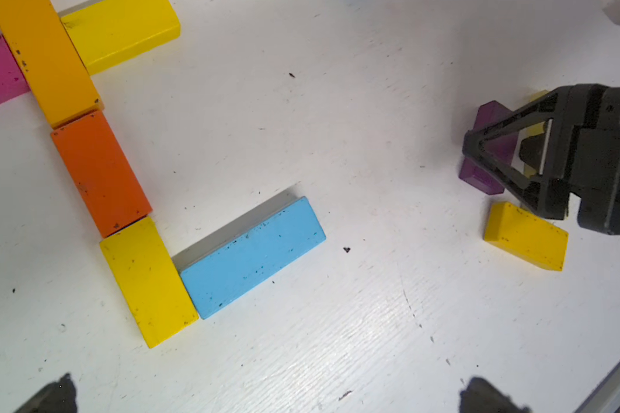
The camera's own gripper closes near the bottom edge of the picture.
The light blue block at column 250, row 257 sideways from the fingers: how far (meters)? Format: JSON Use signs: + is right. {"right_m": -0.010}
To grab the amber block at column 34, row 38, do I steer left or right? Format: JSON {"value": "left"}
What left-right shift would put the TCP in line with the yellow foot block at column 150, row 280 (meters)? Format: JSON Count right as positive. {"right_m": -0.063}
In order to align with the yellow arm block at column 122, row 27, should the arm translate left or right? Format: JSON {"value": "left"}
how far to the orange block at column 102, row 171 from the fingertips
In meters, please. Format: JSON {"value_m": 0.158}
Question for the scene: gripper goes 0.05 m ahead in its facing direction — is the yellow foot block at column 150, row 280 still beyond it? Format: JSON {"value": true}
